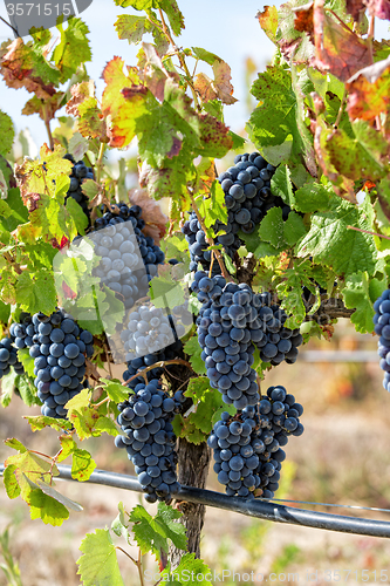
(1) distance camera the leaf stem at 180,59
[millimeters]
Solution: 773
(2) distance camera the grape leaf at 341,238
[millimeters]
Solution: 695
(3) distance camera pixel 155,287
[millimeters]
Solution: 837
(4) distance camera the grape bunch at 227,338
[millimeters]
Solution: 730
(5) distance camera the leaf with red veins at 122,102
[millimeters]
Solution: 686
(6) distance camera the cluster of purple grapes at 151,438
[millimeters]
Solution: 842
